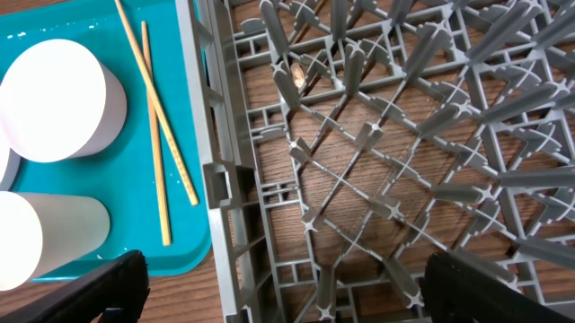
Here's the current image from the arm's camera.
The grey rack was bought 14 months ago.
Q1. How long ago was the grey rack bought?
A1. 14 months ago

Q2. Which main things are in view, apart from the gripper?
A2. White cups, thin sticks, teal tray, grey rack, wooden surface

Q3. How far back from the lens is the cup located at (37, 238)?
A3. 22.3 centimetres

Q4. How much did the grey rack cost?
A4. I can't tell the rack's price from the photo.

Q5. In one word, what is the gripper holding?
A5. Nothing

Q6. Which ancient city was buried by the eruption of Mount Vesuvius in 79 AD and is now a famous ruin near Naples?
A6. The city was Pompeii.

